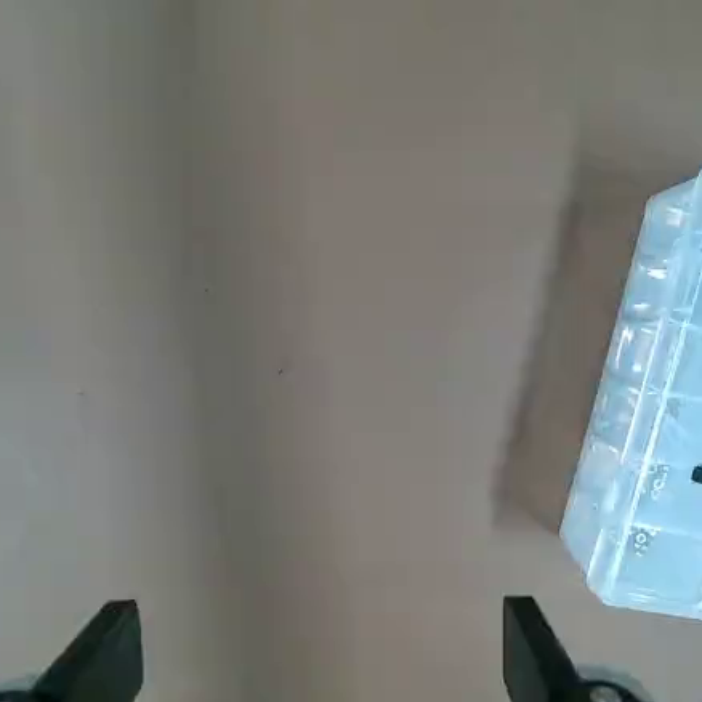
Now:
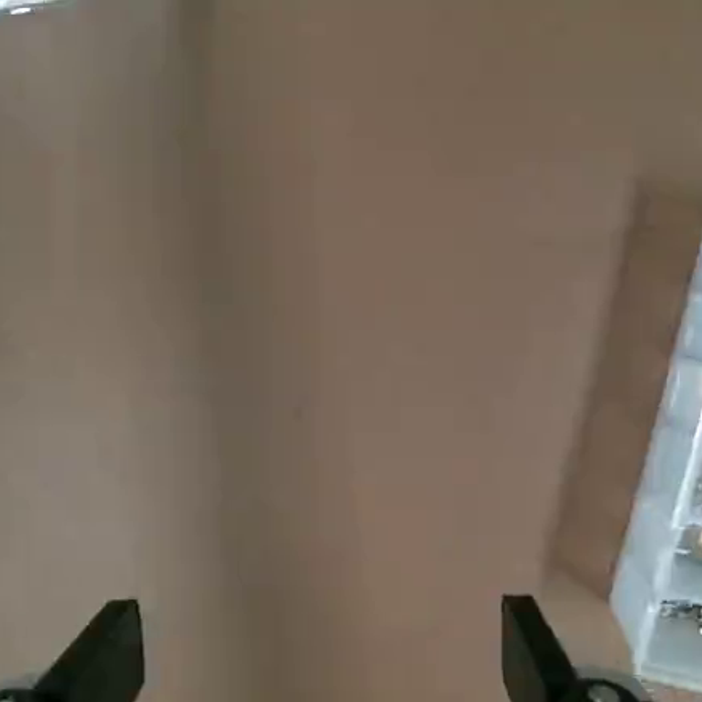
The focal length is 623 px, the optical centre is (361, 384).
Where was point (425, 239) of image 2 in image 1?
[402, 208]
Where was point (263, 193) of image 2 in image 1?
[248, 158]
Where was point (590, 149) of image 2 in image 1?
[551, 131]
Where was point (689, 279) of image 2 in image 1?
[633, 253]
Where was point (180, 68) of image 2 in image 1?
[163, 28]
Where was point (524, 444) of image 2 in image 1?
[489, 398]
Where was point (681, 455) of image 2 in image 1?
[630, 405]
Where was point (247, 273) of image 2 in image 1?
[232, 236]
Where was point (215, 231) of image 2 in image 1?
[200, 194]
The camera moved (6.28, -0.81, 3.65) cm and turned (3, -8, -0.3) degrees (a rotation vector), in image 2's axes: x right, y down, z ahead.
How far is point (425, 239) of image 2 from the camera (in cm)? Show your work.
Match in image 1: (402, 208)
Lens distortion: small
Corrected for the turn = (402, 208) rotated by (-3, 8, 0.3) degrees = (490, 240)
Disparity in x = 490 − 425 = 65 px
Pixels from centre = 490 − 361 = 129 px
Depth = (focal length × move right − pixels from centre × move ahead) / disparity = (623 × 6.28 − 129 × 3.65) / 65 = (3912.44 − 470.85) / 65 = 3441.59 / 65 = 52.9 cm
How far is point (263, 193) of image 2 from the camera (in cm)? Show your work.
Match in image 1: (248, 158)
Lens distortion: small
Corrected for the turn = (248, 158) rotated by (-3, 8, 0.3) degrees = (338, 197)
Disparity in x = 338 − 263 = 75 px
Pixels from centre = 338 − 361 = -23 px
Depth = (focal length × move right − pixels from centre × move ahead) / disparity = (623 × 6.28 − (-23) × 3.65) / 75 = (3912.44 − (-83.95)) / 75 = 3996.39 / 75 = 53.3 cm
